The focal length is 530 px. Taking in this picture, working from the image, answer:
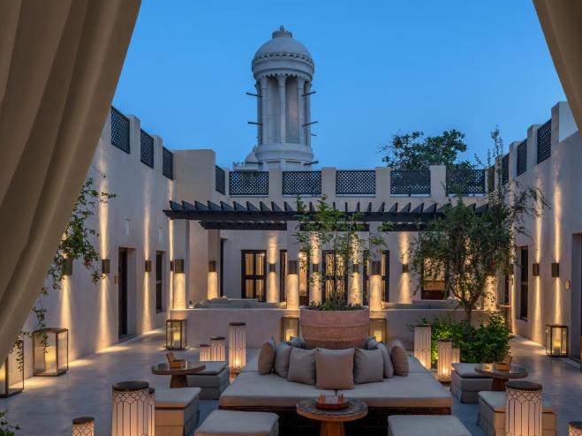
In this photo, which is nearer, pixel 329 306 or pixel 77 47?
pixel 77 47

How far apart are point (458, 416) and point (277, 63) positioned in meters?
16.7

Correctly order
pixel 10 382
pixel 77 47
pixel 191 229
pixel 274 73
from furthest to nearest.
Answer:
pixel 274 73 > pixel 191 229 > pixel 10 382 > pixel 77 47

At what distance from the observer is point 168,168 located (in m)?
16.0

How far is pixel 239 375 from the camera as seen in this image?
256 inches

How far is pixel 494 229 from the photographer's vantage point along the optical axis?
990 centimetres

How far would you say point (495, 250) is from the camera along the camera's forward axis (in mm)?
9781

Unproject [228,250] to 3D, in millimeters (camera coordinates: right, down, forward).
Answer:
(-2094, 1102, 18354)

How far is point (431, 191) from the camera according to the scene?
1604cm

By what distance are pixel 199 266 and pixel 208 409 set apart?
406 inches

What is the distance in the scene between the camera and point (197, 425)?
20.8 ft

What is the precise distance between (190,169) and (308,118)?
722 cm

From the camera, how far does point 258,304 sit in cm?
1218

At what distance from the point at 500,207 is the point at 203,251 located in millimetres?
9885

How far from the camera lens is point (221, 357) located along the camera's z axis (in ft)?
28.8

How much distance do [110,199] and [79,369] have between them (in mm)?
3591

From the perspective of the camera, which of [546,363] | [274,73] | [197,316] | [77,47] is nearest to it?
[77,47]

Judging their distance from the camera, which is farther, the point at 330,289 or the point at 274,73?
the point at 274,73

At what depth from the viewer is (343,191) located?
638 inches

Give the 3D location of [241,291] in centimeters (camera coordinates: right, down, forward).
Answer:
(-164, 250, 1823)

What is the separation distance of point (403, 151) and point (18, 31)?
82.1 feet

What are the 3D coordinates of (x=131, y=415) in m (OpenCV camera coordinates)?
(-1.33, 1.66, 4.60)

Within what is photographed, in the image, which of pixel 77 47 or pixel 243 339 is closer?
pixel 77 47
